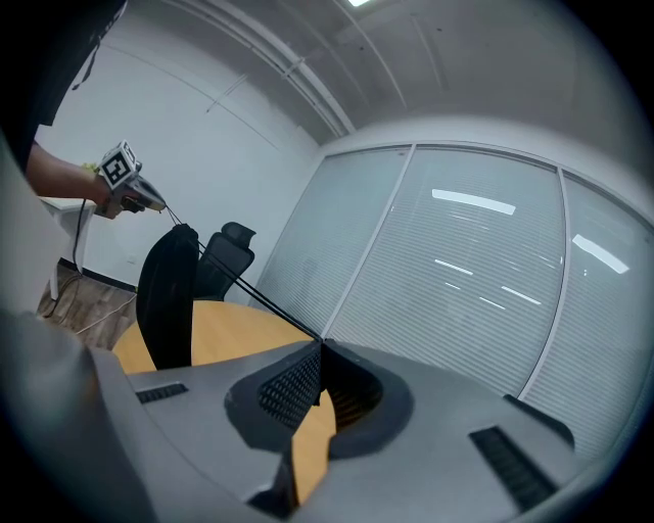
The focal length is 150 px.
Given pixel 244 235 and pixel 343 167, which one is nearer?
pixel 244 235

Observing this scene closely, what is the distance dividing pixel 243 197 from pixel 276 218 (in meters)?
0.41

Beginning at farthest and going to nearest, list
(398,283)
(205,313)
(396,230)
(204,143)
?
1. (204,143)
2. (396,230)
3. (398,283)
4. (205,313)

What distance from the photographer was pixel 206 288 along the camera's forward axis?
3.423 feet

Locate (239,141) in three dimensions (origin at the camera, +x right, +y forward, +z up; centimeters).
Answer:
(-88.5, 117.8, 122.1)

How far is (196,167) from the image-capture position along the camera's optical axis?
1.02m

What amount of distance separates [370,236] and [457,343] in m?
0.77

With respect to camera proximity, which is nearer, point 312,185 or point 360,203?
point 360,203

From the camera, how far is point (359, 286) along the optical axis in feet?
3.01

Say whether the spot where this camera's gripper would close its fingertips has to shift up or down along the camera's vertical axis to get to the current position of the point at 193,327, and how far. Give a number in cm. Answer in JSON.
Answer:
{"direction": "down", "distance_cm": 18.7}

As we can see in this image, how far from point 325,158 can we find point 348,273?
4.876 feet

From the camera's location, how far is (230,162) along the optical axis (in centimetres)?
119.8

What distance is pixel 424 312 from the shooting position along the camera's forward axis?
0.65m

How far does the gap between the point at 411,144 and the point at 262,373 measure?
1.53m

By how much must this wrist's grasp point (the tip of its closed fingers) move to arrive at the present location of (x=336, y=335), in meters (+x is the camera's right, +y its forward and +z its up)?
(0.060, 0.795, -0.396)

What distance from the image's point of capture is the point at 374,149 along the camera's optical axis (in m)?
1.22

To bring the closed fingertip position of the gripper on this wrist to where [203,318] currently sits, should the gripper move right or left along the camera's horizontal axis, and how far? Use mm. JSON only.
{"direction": "left", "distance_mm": 517}

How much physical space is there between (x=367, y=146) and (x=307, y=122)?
38.84 inches

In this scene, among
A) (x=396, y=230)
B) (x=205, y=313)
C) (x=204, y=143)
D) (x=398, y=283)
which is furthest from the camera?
(x=204, y=143)

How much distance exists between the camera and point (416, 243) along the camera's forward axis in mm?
780

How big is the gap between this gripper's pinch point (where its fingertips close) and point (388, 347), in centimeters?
76.8

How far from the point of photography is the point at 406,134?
1.05 m

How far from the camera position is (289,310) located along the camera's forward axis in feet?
3.99

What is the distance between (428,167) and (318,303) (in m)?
1.24

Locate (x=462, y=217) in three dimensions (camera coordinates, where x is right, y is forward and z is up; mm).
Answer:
(719, 652, 248)

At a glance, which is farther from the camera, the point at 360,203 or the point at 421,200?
the point at 360,203

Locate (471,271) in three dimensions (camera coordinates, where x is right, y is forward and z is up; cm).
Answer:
(67.3, 56.8, -3.7)
